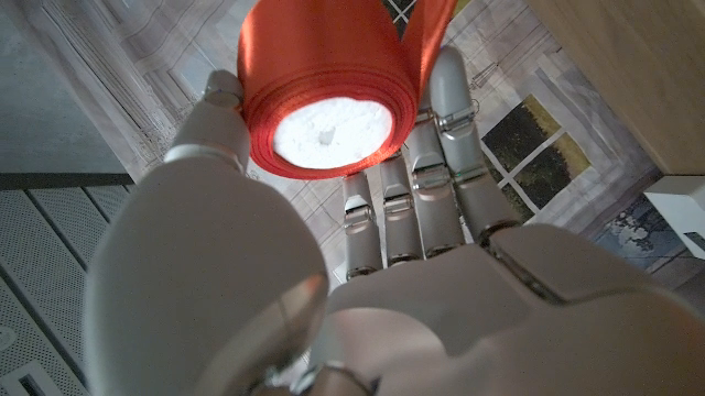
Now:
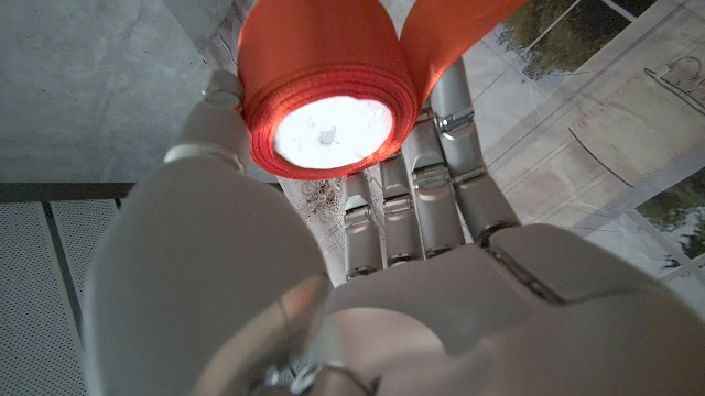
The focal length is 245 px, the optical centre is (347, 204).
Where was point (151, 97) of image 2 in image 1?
out of view
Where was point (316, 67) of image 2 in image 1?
moved
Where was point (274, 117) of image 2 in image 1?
moved
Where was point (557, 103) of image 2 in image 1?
hidden
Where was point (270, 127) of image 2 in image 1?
moved
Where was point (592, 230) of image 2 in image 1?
hidden
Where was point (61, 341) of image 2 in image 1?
out of view
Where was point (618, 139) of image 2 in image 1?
hidden
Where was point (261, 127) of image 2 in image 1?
moved
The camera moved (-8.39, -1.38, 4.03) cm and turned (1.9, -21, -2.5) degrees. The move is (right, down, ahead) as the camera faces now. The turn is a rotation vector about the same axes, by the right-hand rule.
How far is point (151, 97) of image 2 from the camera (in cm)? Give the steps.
Match in image 1: out of view, so can't triangulate
Depth ≈ 90.6 cm
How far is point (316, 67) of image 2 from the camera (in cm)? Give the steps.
Match in image 1: it moved, so can't triangulate
Depth ≈ 8.1 cm
